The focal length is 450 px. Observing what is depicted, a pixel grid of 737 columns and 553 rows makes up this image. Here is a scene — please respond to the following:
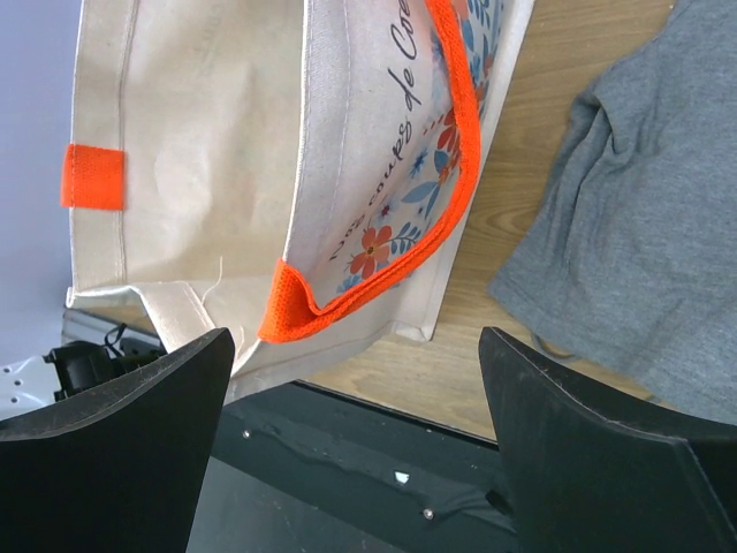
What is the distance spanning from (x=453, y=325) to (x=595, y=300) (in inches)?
5.11

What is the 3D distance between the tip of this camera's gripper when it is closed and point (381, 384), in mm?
314

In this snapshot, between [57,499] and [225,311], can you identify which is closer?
[57,499]

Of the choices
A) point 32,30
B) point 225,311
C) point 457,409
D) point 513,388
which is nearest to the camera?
point 513,388

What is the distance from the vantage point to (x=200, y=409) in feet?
0.404

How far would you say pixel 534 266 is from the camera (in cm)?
34.5

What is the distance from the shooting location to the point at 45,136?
726mm

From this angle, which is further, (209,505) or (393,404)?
(209,505)

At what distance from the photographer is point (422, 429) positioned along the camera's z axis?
428mm

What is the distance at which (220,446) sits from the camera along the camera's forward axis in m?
0.574

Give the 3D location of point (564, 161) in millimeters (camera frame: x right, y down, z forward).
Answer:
(147, -90, 343)

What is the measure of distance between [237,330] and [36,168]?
691 millimetres

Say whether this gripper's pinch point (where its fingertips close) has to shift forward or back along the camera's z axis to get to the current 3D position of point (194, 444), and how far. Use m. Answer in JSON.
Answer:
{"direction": "back", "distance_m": 0.031}

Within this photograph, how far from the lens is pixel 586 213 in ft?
1.063

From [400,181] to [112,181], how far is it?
18.6cm

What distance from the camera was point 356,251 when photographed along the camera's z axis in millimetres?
275

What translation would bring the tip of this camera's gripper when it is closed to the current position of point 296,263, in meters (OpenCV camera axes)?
(-0.027, -0.027, 0.048)

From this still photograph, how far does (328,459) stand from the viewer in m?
0.485

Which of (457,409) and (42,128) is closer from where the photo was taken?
(457,409)

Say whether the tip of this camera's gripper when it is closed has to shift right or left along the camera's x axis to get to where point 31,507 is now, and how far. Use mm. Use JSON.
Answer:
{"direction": "left", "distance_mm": 42}

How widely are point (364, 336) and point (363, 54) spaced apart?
8.29 inches

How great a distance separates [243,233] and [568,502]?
33.8 cm

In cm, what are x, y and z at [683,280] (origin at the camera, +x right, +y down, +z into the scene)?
(19.4, 0.1, 27.8)

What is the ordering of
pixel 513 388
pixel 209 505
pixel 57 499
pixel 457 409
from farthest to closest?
pixel 209 505 → pixel 457 409 → pixel 513 388 → pixel 57 499

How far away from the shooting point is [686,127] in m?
0.291

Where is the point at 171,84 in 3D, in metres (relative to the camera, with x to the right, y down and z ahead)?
(-0.140, -0.136, 0.313)

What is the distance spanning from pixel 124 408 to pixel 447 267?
34.3cm
